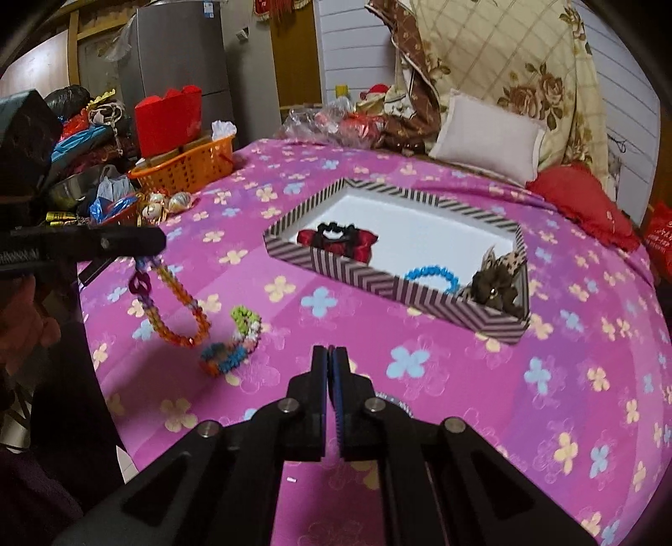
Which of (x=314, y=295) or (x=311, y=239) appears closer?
(x=314, y=295)

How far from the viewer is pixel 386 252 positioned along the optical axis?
33.5cm

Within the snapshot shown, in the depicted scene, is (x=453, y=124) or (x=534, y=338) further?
(x=453, y=124)

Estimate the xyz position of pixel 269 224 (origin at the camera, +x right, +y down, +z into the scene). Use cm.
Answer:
(-9.1, -10.5, 41.6)

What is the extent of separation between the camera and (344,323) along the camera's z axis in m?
0.255

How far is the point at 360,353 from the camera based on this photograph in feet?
0.751

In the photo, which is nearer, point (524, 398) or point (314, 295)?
point (524, 398)

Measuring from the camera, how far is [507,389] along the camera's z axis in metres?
0.178

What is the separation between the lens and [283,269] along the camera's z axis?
1.067ft

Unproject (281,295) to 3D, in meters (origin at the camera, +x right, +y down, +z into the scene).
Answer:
(-0.049, 0.009, 0.291)

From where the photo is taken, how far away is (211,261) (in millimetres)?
355

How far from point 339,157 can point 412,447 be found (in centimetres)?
77.2

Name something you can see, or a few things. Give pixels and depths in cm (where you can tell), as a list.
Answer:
- brown leopard-print bow [498,281]: 23.2 cm
- basket [185,168]: 55.2 cm
- bedsheet [420,398]: 18.9 cm
- orange beaded necklace [181,311]

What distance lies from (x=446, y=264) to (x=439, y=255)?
0.020 meters

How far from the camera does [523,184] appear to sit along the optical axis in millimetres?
607

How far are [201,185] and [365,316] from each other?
2.034 ft

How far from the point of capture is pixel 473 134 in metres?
0.688

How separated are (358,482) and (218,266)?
0.314 metres
